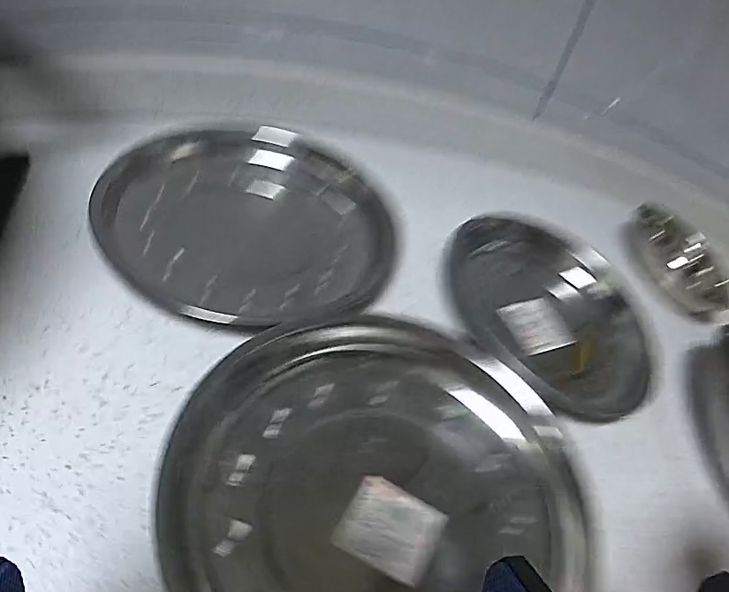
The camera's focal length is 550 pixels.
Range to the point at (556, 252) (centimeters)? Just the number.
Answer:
43.9
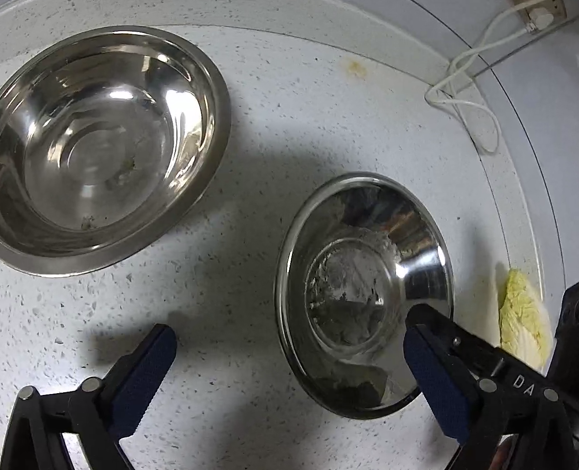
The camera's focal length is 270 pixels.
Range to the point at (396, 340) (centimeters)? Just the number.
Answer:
14.6
